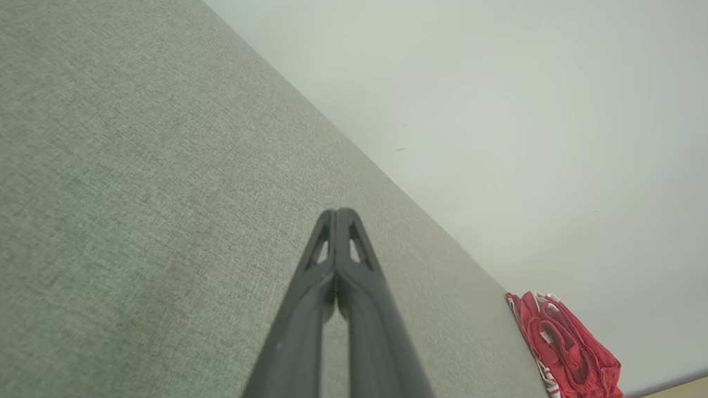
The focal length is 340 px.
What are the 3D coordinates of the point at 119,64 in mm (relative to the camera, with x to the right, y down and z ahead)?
(-144, -84, 197)

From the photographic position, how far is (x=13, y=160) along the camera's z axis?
0.417 ft

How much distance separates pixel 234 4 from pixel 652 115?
0.76 metres

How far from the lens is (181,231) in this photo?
0.555 ft

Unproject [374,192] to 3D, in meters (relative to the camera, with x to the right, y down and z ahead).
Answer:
(0.024, -0.008, 0.395)

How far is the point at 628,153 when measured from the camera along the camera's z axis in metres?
0.67

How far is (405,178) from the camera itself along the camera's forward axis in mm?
691

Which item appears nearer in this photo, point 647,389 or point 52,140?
point 52,140

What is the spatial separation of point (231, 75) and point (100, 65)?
0.12m

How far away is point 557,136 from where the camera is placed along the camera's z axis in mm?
651

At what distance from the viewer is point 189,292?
156 millimetres

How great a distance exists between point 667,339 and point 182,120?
135.2 centimetres

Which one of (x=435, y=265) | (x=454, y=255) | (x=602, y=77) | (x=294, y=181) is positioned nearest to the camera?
(x=294, y=181)

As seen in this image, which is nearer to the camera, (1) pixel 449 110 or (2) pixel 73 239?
(2) pixel 73 239

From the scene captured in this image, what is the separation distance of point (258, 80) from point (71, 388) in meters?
0.29

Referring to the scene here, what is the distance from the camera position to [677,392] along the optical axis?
1082 mm

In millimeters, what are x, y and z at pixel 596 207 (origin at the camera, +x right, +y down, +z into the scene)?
(518, 18, 737)

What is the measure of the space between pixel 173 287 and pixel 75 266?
0.04 m

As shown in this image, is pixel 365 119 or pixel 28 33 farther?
pixel 365 119

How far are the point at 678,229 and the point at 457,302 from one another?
720 mm

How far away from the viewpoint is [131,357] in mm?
126

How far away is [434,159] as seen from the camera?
2.202 feet

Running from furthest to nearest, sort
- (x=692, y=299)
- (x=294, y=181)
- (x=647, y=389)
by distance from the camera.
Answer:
(x=647, y=389)
(x=692, y=299)
(x=294, y=181)
